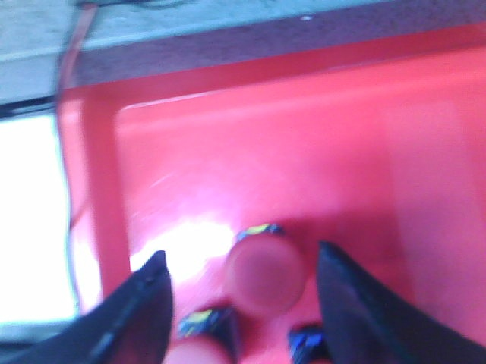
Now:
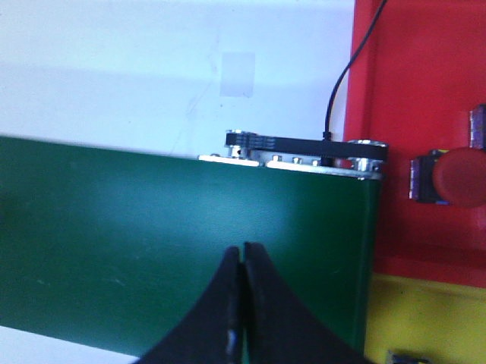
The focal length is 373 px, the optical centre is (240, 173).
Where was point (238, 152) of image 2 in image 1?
out of view
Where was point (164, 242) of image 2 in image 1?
out of view
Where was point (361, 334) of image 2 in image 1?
out of view
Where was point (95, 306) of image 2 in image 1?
out of view
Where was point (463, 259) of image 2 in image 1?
out of view
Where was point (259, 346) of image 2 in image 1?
on the gripper
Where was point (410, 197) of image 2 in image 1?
out of view
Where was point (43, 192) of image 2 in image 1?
out of view
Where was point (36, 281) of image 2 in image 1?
out of view
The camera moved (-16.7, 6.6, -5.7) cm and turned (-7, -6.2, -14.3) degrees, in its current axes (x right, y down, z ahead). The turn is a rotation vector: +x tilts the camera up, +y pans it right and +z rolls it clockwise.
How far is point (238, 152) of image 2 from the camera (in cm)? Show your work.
In image 1: out of view, so can't triangulate
Depth ≈ 29.2 cm
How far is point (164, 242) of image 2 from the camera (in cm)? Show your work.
In image 1: out of view, so can't triangulate
Depth ≈ 27.1 cm
